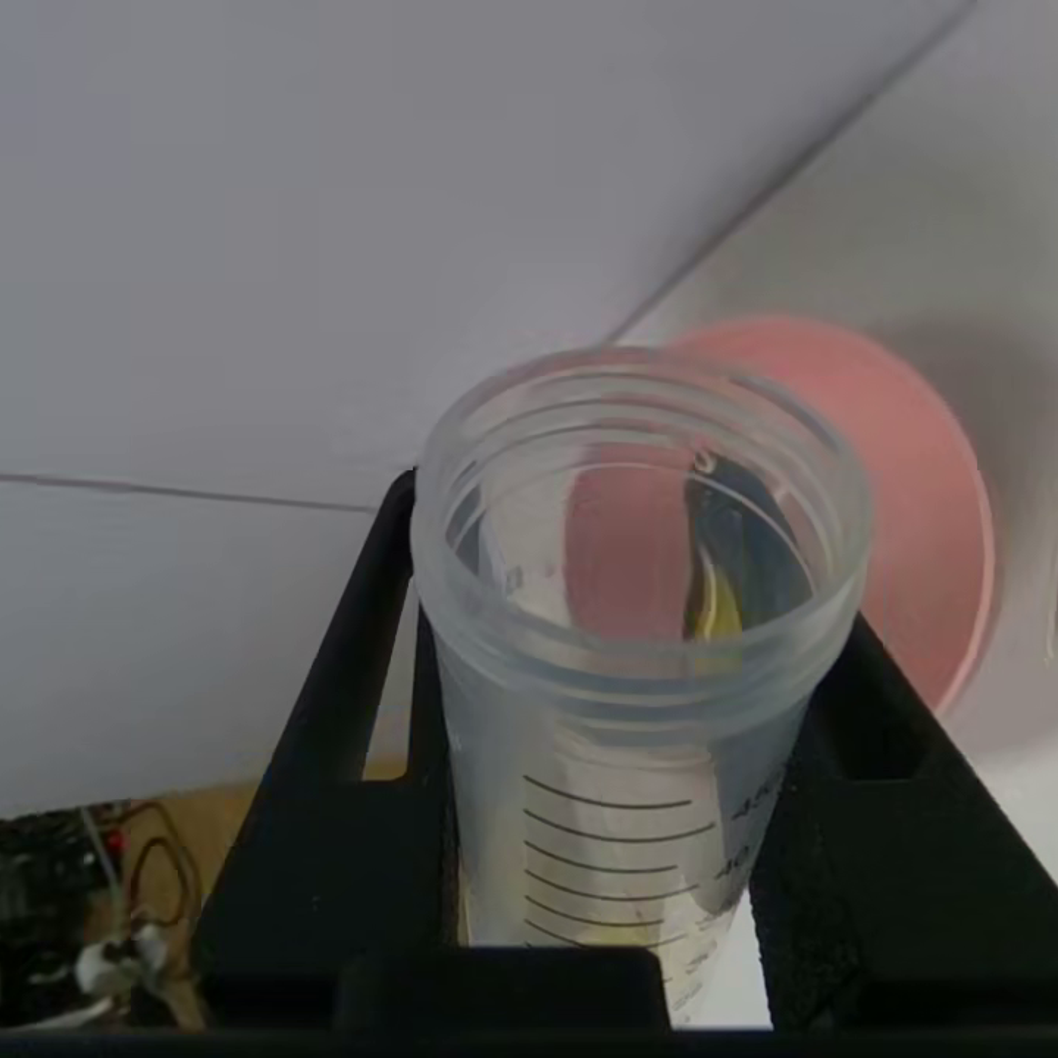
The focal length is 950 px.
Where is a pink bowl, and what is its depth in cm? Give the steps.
Pixel: (855, 384)
Edge pixels: (774, 318), (987, 628)
Size in the image = √((987 - 774)² + (628 - 318)²) = 376 px
True size ≈ 10.9 cm
Depth = focal length · true size / size in the image = 950 · 10.9 / 376 = 27.5 cm
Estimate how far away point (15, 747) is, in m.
0.572
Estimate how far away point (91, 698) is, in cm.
55.3
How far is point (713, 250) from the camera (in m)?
0.392
